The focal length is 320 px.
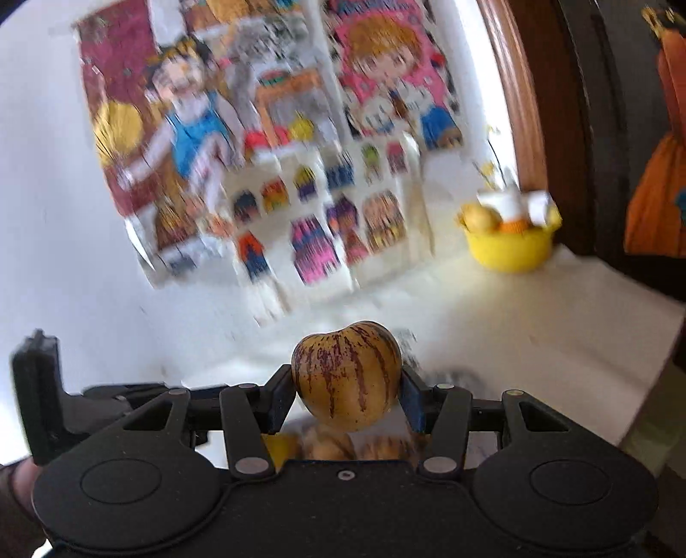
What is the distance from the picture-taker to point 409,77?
0.494m

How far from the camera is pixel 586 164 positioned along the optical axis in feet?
1.879

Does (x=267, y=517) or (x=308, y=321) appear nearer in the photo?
(x=267, y=517)

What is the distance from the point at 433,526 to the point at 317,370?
0.273 feet

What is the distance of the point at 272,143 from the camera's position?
45.3 centimetres

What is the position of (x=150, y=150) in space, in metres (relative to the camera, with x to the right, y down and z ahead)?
(-0.289, -0.215, 0.373)

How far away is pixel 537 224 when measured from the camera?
20.63 inches

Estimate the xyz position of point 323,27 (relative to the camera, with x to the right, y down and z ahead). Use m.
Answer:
(-0.039, -0.454, 0.402)

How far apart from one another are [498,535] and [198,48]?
57.2 cm

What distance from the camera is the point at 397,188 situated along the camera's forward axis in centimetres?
56.3

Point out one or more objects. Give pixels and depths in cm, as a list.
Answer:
- striped fruit (346,373): 11.6 cm
- yellow bowl (508,249): 50.0 cm

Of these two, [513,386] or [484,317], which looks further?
[484,317]

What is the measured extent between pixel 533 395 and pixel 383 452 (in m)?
0.196

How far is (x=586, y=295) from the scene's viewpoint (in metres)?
0.428

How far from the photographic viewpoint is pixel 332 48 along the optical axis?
425mm

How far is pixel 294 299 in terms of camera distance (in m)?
0.548

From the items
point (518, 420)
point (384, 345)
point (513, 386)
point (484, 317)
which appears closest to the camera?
point (518, 420)

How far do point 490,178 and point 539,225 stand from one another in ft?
0.435
